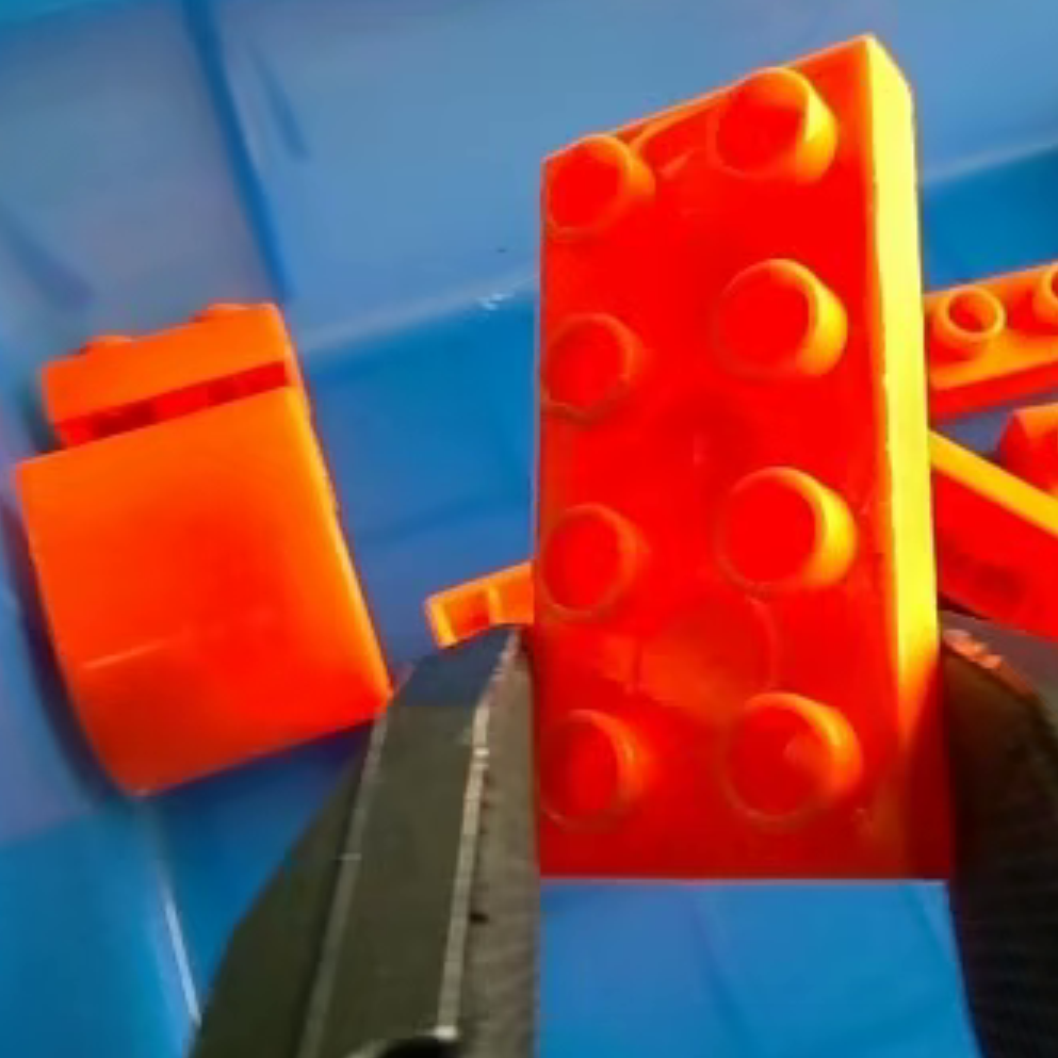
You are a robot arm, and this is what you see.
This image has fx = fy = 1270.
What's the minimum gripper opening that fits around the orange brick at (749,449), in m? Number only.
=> 0.028
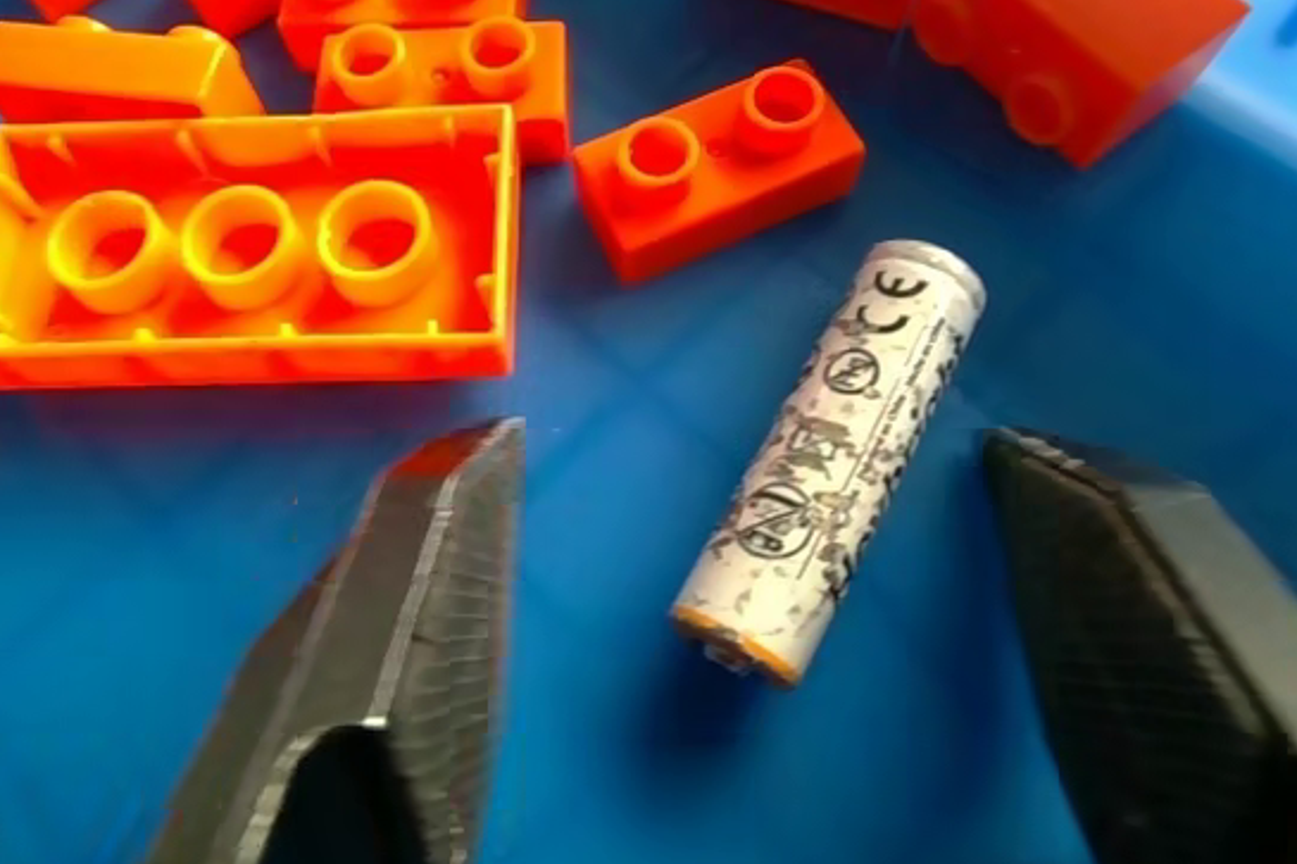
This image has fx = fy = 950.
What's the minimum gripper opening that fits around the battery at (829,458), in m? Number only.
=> 0.013
